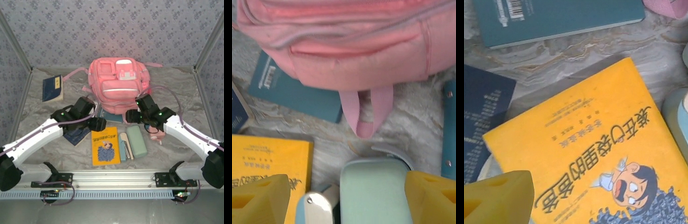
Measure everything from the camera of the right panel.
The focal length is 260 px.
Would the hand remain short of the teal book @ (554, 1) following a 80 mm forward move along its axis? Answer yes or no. yes
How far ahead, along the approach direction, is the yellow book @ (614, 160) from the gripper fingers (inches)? 4.4
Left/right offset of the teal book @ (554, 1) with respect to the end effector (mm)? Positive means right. -53
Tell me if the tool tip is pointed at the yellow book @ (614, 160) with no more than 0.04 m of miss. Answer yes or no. no
